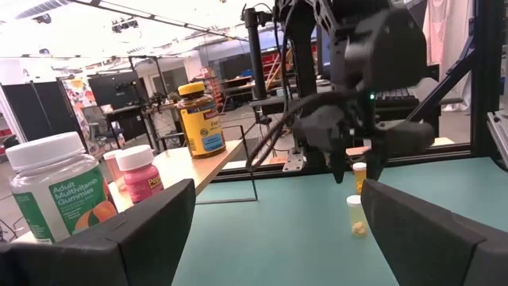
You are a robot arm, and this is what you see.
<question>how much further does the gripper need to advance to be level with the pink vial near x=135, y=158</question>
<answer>Still 7.2 in.</answer>
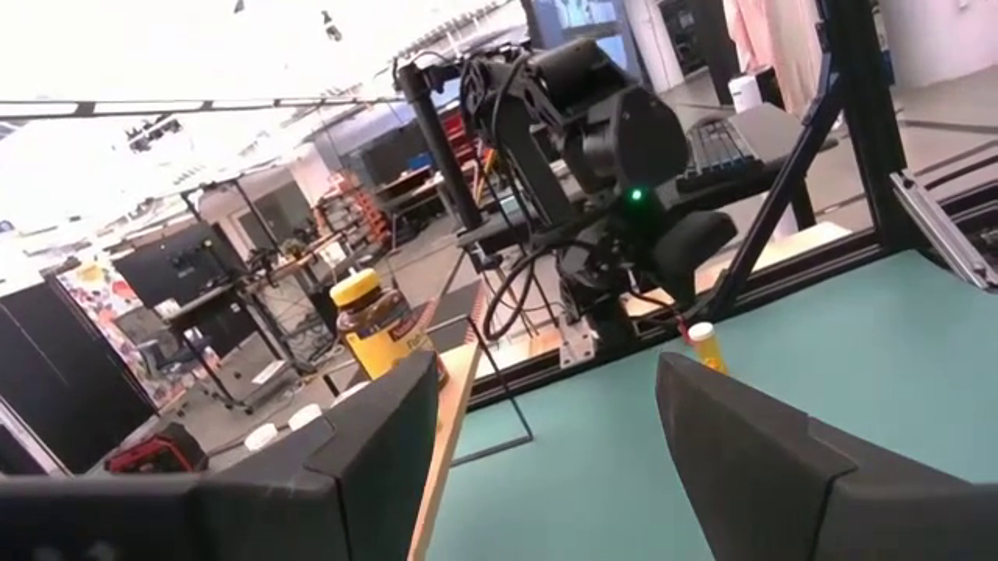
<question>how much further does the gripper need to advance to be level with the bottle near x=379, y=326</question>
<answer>Still 13.1 in.</answer>
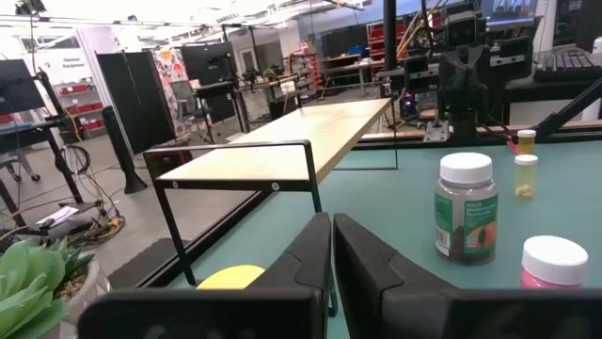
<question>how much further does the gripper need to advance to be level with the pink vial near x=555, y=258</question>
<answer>Still 3.7 in.</answer>
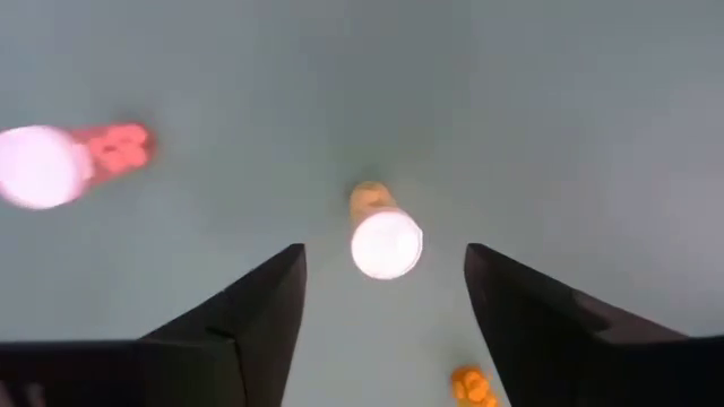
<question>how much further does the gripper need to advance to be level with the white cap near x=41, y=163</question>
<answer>Still 0.8 in.</answer>
